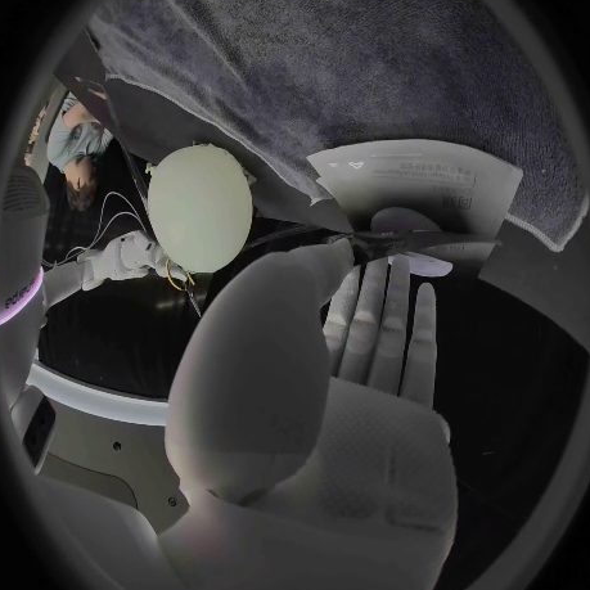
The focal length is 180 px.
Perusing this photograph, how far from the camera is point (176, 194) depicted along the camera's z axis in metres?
0.188

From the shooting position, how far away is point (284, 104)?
0.344 ft

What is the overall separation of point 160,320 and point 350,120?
158.5cm

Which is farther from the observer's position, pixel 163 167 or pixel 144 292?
pixel 144 292

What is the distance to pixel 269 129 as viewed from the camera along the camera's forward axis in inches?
5.53

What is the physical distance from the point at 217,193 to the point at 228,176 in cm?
2.5

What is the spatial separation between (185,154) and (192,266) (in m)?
0.135

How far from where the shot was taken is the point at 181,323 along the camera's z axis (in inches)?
50.36

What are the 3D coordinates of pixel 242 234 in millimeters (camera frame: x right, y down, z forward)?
(-80, -74, 251)

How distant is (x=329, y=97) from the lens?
0.274 feet

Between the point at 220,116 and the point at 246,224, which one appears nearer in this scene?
the point at 220,116

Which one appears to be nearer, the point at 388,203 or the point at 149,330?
the point at 388,203

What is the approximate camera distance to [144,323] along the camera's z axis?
1.087m

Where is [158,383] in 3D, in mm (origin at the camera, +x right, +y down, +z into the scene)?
(-1321, 694, 1301)

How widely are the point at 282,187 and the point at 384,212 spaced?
0.196 m

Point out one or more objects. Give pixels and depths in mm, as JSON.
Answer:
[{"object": "packet", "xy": [418, 189], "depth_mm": 98}, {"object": "balloon", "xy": [199, 207], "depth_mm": 202}]

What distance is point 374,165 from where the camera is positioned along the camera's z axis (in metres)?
0.105

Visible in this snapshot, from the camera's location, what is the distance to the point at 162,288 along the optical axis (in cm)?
110.8
